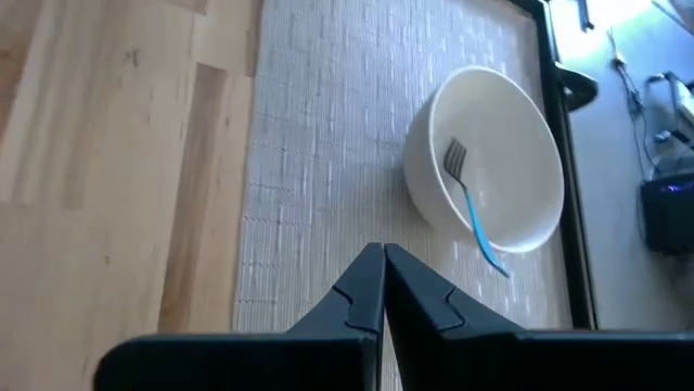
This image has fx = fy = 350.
What's farther from the viewpoint: pixel (670, 73) or pixel (454, 120)?
Answer:
pixel (670, 73)
Work out how far pixel (650, 242) is from the camera's viewpoint. Give it in inches.
Answer:
about 87.7 in
What depth would a depth sensor at the camera report for pixel (651, 266)? Give it in inches.
Answer:
about 85.9 in
Taking 15 in as the threshold, is pixel (11, 364) beyond it from the camera? Yes or no?
Answer:
no
Is pixel (42, 117) more than 5.5 in from where the picture was taken? Yes or no?
Answer:
yes
Give the depth of pixel (95, 216) relative to the camera. Give it in inches.
Answer:
about 8.1 in
need distance pixel (42, 117) to pixel (11, 364)
Give it in inches.
Answer:
about 5.2 in
